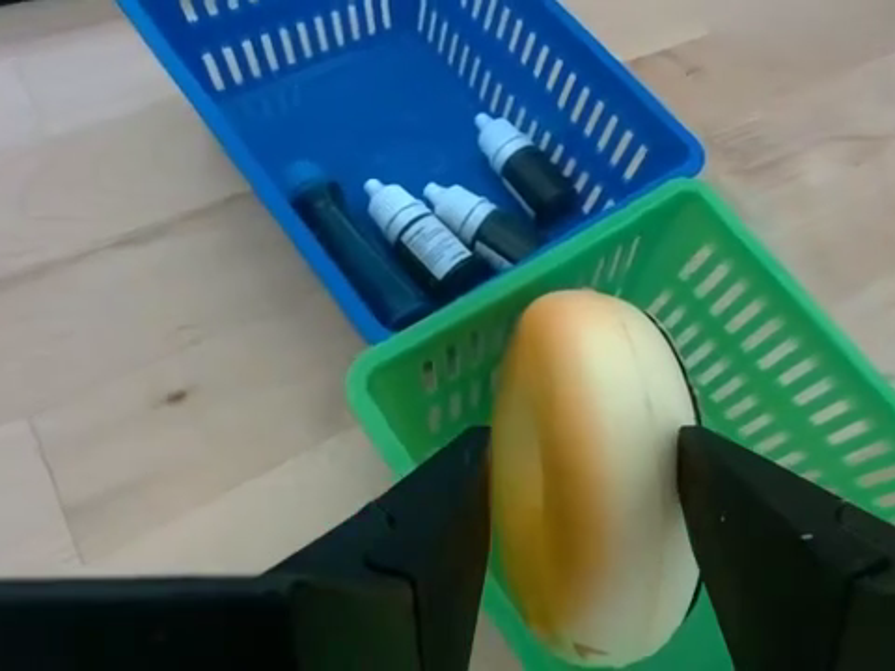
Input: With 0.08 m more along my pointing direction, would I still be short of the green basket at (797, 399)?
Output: no
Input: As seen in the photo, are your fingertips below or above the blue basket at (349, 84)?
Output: below
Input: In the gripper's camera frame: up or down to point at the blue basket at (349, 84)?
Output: up
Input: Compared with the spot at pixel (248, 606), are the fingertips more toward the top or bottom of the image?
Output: top
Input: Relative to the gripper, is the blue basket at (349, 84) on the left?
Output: yes
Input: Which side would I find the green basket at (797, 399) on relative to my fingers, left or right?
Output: right
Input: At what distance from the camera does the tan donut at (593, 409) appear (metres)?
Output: approximately 0.106 m
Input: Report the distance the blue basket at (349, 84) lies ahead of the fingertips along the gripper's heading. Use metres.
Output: approximately 0.157 m
